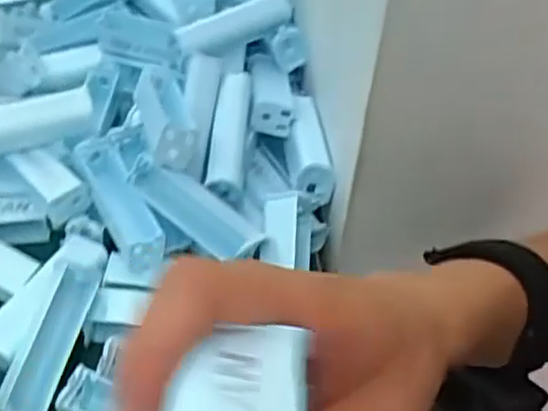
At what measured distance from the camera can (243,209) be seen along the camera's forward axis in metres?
0.514

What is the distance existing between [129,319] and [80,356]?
0.039 metres

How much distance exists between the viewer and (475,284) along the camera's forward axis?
0.884ft

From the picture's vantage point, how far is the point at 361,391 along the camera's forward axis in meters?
0.192

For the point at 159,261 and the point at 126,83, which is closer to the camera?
the point at 159,261

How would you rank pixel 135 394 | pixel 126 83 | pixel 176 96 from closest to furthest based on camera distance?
pixel 135 394
pixel 176 96
pixel 126 83

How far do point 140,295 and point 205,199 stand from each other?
0.078 meters

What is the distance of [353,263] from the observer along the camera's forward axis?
0.500m

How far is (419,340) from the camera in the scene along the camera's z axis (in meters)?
0.216

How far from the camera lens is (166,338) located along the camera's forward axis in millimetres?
157

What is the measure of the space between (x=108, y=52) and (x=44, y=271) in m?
0.234

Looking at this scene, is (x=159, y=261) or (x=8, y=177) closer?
(x=159, y=261)

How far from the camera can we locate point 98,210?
494mm

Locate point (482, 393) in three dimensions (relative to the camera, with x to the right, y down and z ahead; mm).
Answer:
(87, 79, 293)

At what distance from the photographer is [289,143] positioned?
0.553 metres

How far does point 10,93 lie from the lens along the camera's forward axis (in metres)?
0.562

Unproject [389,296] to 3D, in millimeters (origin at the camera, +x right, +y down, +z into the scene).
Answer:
(38, 30, 228)

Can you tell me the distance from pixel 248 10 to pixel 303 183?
0.518 feet

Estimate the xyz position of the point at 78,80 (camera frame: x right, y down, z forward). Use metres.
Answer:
(-0.171, -0.109, 0.595)

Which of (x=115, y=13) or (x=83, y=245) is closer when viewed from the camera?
(x=83, y=245)

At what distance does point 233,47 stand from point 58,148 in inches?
6.72

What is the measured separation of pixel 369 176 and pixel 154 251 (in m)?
0.157

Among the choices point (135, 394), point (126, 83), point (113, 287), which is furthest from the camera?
point (126, 83)
